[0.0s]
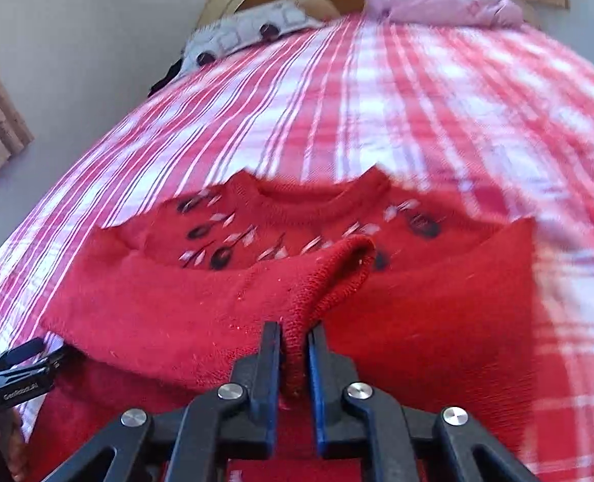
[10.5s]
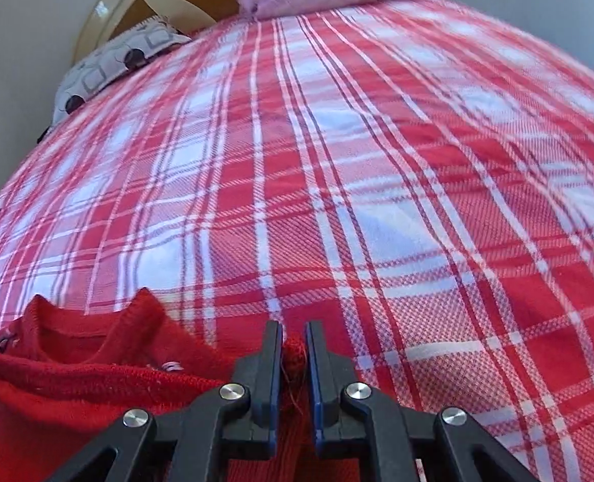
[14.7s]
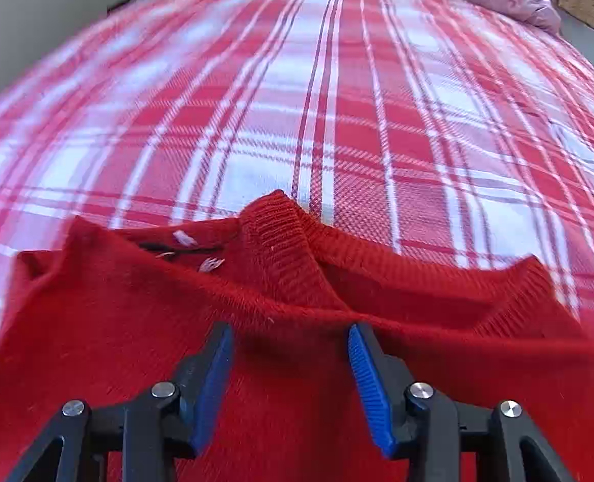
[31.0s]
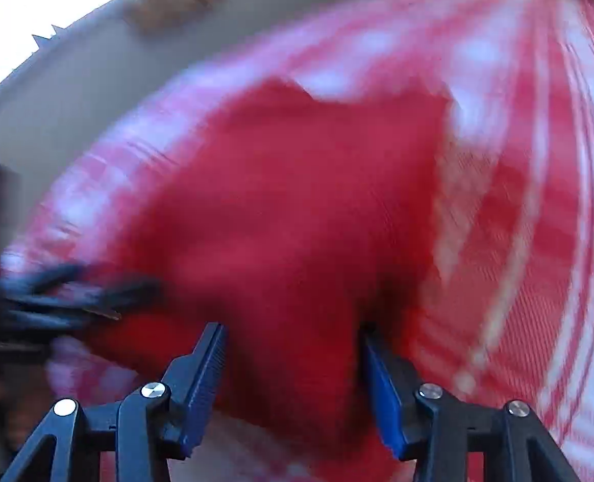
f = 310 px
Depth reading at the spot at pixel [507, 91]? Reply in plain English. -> The camera is separated from the spot at pixel [507, 91] by 9.2 in.
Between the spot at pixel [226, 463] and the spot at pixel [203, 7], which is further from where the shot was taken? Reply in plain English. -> Comparing how far the spot at pixel [203, 7] and the spot at pixel [226, 463] are from the camera, the farther is the spot at pixel [203, 7].
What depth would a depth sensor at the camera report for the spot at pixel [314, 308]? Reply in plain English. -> From where the picture was taken, the spot at pixel [314, 308] is about 4.6 in away.
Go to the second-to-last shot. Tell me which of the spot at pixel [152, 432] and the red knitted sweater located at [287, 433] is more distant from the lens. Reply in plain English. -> When the spot at pixel [152, 432] and the red knitted sweater located at [287, 433] are compared by camera distance, the farther is the red knitted sweater located at [287, 433].
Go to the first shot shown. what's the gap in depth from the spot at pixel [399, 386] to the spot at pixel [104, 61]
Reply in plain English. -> The camera's distance to the spot at pixel [104, 61] is greater than its distance to the spot at pixel [399, 386] by 52.5 in.
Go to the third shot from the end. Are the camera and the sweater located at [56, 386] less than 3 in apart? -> no
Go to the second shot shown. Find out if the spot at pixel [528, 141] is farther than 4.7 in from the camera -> yes
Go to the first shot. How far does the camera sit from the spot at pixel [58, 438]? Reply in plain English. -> From where the picture was taken, the spot at pixel [58, 438] is about 6.6 in away.
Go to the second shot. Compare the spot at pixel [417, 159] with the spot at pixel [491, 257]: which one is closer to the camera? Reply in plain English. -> Of the spot at pixel [417, 159] and the spot at pixel [491, 257], the one in front from the camera's view is the spot at pixel [491, 257].
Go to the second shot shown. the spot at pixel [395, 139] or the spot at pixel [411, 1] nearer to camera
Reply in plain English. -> Of the spot at pixel [411, 1] and the spot at pixel [395, 139], the one nearer the lens is the spot at pixel [395, 139].
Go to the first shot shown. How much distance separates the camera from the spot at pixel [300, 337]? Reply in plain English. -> From where the picture was taken, the spot at pixel [300, 337] is about 4.0 in away.
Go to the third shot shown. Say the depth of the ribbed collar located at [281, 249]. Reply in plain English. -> The camera is separated from the ribbed collar located at [281, 249] by 5.7 in.
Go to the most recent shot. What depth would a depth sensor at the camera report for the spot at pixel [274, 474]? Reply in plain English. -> Looking through the camera, the spot at pixel [274, 474] is about 4.4 in away.
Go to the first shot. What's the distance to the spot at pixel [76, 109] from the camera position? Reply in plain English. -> Along the camera's viewing axis, the spot at pixel [76, 109] is 52.5 in out.
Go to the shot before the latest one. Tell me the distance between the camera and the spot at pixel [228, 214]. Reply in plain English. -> The camera is separated from the spot at pixel [228, 214] by 6.6 in.
